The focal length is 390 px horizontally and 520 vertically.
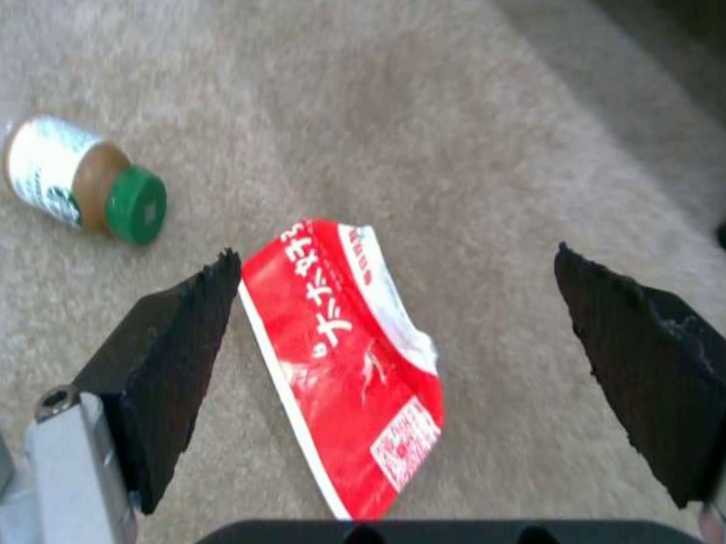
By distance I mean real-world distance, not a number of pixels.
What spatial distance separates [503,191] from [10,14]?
1.577 ft

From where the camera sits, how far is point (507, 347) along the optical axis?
0.960 feet

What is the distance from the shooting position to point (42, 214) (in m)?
0.296

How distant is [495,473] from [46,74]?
1.471ft

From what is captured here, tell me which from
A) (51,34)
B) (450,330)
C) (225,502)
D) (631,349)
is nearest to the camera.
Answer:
(631,349)

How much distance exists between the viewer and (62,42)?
0.370m

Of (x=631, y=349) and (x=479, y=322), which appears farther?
(x=479, y=322)

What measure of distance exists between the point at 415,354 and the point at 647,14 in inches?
19.93

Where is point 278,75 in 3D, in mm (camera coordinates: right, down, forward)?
(-82, -144, 381)

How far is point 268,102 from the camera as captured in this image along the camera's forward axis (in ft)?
1.202

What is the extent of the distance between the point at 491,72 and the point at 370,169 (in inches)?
6.83

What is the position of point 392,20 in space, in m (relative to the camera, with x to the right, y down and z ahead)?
(0.033, -0.211, 0.432)

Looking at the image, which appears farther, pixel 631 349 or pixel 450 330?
pixel 450 330

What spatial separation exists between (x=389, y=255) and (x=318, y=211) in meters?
0.065

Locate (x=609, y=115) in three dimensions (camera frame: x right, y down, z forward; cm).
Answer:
(26.0, -12.4, 40.4)

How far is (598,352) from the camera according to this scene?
0.104 m

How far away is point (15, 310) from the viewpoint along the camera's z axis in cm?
26.7

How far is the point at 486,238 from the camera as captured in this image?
330 mm

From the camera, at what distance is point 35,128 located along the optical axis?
0.261 m

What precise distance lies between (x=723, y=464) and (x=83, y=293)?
334 mm

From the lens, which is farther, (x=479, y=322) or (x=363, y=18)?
(x=363, y=18)

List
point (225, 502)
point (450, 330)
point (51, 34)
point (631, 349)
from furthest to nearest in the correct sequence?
1. point (51, 34)
2. point (450, 330)
3. point (225, 502)
4. point (631, 349)

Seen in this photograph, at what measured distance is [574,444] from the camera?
0.882ft
